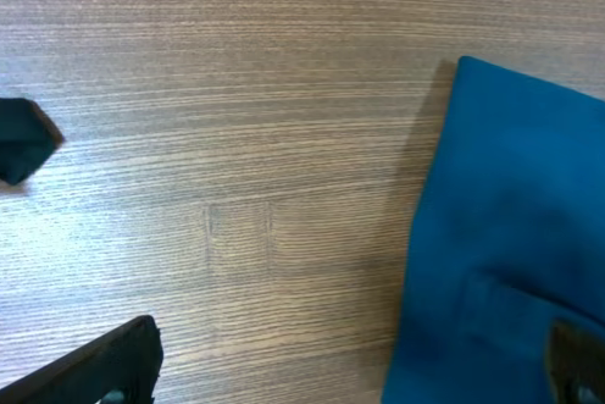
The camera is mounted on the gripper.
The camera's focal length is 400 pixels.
Could you estimate how far the black garment at column 9, row 139 is from the fingertips of the gripper? (Unit: cm) Number only.
Answer: 22.1
